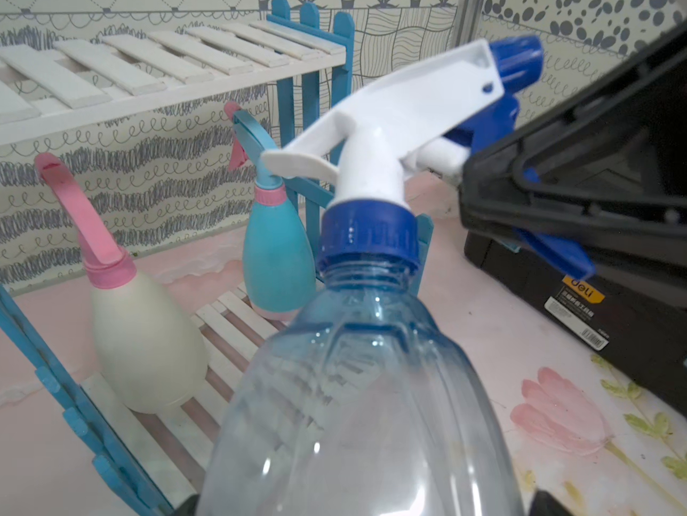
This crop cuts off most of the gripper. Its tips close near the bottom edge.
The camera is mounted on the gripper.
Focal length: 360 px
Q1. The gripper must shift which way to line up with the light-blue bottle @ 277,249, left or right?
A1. left

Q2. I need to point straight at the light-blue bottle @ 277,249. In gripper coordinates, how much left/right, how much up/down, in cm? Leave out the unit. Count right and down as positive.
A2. -9.5, 3.0

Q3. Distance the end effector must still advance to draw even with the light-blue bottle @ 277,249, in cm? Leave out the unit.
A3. 30.0

